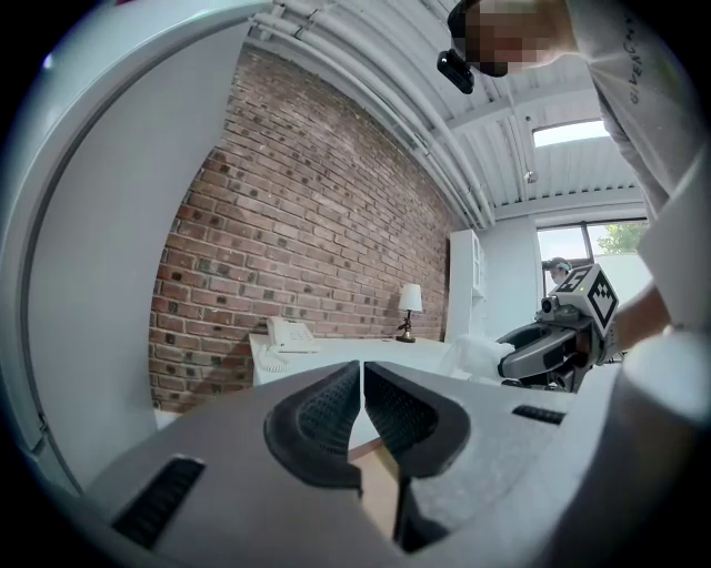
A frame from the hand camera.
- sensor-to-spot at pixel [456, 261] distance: 5.5 feet.
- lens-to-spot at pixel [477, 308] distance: 6.4 feet.
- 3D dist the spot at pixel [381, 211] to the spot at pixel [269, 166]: 2.4 feet.
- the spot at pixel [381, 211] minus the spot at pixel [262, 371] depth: 2.6 feet.
